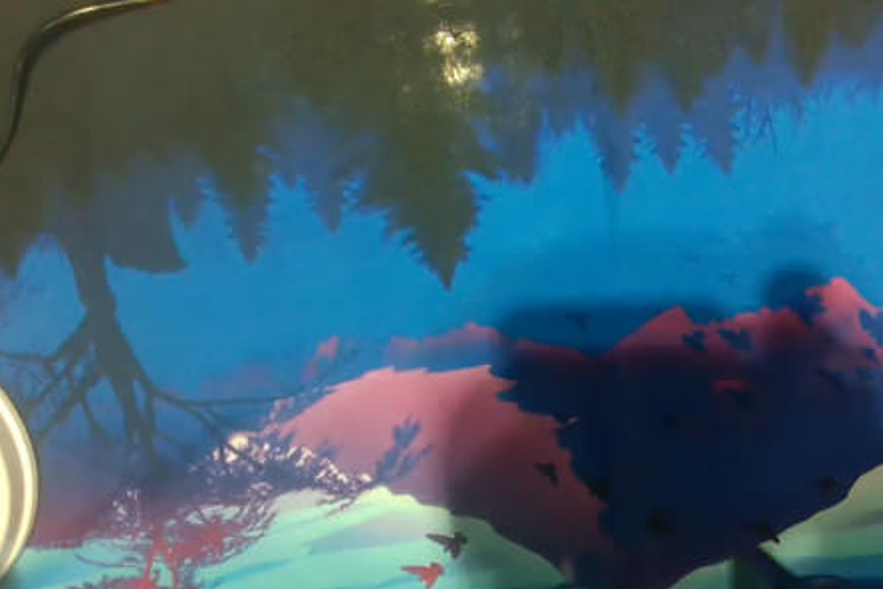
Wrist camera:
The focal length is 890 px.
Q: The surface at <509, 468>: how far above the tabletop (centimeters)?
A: 0.0 centimeters.
